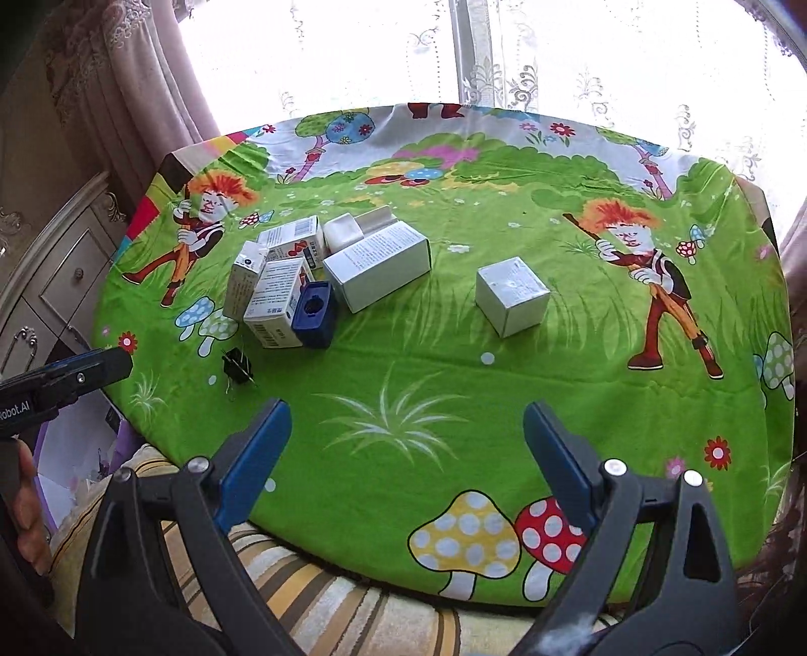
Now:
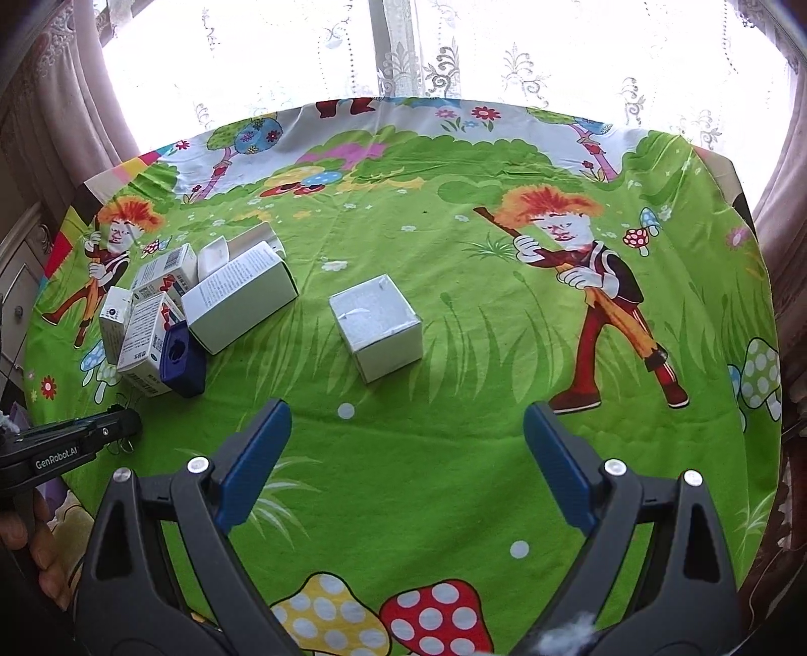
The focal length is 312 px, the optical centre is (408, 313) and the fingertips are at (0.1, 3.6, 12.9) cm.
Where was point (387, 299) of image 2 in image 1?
[523, 274]
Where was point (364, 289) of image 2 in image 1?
[505, 266]
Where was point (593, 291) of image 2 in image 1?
[655, 287]
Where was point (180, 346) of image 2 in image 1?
[317, 302]
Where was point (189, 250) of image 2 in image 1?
[318, 221]
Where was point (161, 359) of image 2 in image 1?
[295, 315]
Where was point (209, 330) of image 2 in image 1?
[359, 290]
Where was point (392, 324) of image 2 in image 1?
[531, 291]
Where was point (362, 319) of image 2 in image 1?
[508, 286]
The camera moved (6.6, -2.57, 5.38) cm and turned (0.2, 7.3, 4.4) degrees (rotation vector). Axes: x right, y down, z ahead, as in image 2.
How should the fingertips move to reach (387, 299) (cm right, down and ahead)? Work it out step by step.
In image 1: (523, 274)
Lens distortion: too large to triangulate
Depth by eye ~ 17.4 cm
Right of the camera = (x - centre x) * depth / focal length = (387 - 408) * 17.4 / 312 = -1.2 cm
Down from the camera = (y - centre y) * depth / focal length = (299 - 313) * 17.4 / 312 = -0.8 cm
Offset = (right, down, depth) - fingertips = (-1.2, -0.8, 17.4) - (0.1, 3.6, 12.9) = (-1.3, -4.4, 4.5) cm
If I closed now, would that point be between the fingertips? no
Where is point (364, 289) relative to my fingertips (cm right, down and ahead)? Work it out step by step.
In image 1: (505, 266)
Lens distortion: small
Without the rotation = (505, 266) rotated by (-0.2, -7.3, -4.4) degrees = (459, 263)
Shift in x = 459 - 364 = 95 px
Pixels from centre = 459 - 408 = 51 px
Depth = (focal length * move right - pixels from centre * move ahead) / shift = (312 * 6.6 - 51 * 5.38) / 95 = (2059.2 - 274.38) / 95 = 1784.82 / 95 = 18.8 cm
Right of the camera = (x - centre x) * depth / focal length = (364 - 408) * 18.8 / 312 = -2.7 cm
Down from the camera = (y - centre y) * depth / focal length = (289 - 313) * 18.8 / 312 = -1.4 cm
Offset = (right, down, depth) - fingertips = (-2.7, -1.4, 18.8) - (0.1, 3.6, 12.9) = (-2.8, -5.0, 5.9) cm
If I closed now, would that point be between the fingertips? no
